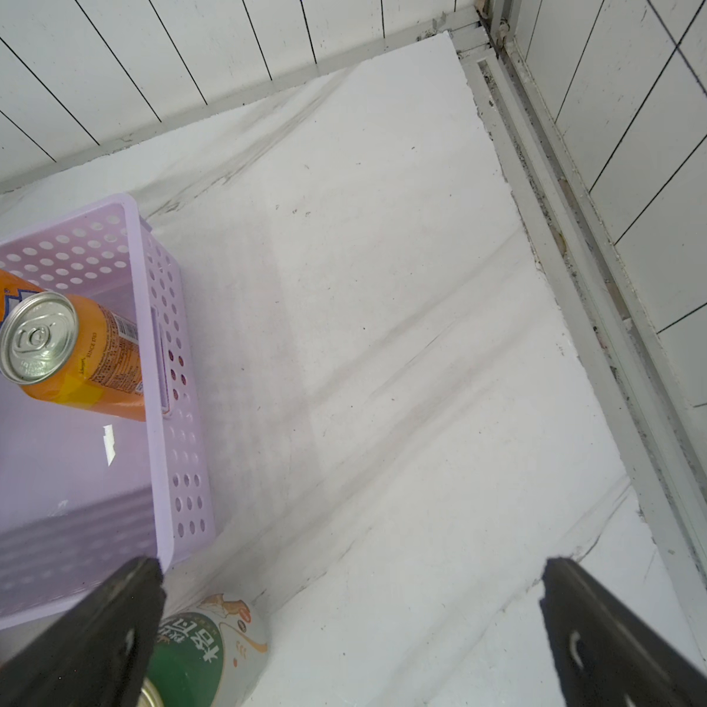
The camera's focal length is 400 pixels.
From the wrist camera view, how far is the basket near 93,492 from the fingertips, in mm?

317 millimeters.

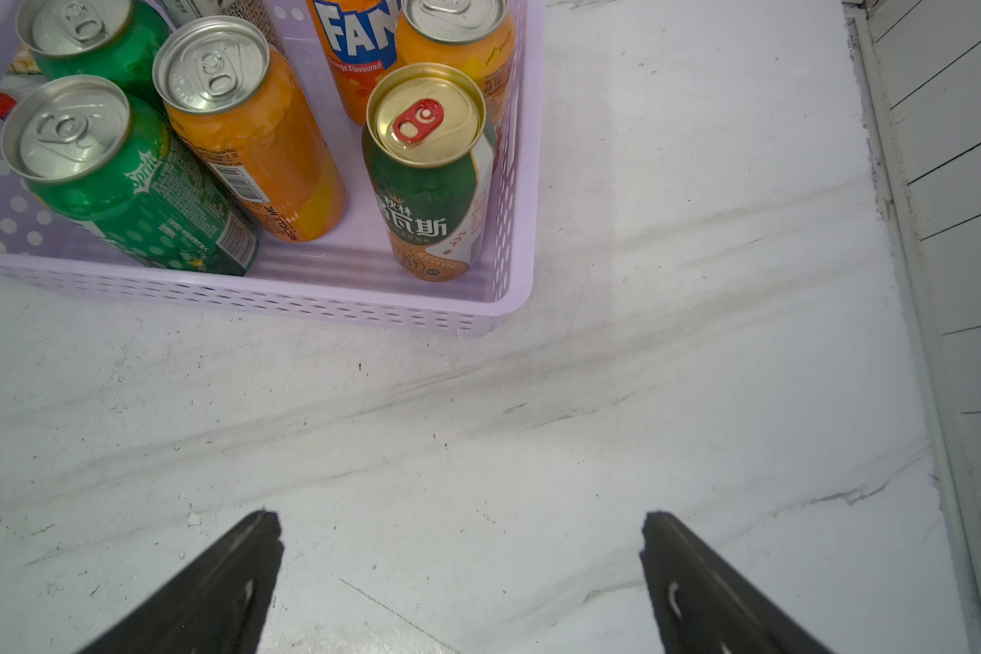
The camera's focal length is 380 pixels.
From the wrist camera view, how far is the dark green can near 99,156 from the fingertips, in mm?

208 millimeters.

